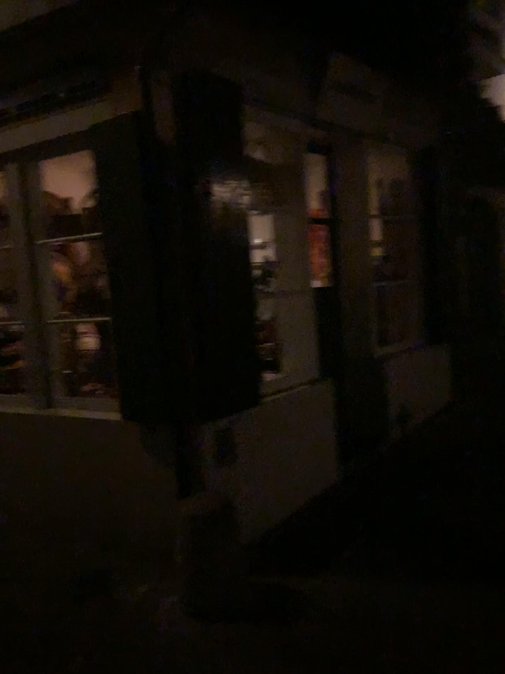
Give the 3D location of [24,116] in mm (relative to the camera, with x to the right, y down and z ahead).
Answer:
(-1261, -1182, 3109)

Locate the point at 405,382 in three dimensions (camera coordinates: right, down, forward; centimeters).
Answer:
(125, 42, 458)

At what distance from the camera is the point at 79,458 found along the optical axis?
3287 millimetres

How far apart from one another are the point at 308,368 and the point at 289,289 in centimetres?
60

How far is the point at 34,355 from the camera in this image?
11.6ft

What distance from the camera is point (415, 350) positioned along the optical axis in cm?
475

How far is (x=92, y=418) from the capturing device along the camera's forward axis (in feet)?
10.5

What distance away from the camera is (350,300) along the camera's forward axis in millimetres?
4508

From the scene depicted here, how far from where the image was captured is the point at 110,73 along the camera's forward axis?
9.43 feet

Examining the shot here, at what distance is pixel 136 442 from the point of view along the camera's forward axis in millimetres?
3115

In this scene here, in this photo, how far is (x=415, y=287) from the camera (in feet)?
15.9

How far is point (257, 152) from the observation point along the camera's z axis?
12.7 feet

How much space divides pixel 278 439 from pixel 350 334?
127 centimetres

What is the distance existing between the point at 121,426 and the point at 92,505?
47cm

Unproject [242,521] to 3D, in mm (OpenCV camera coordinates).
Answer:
(-52, 1061, 3111)
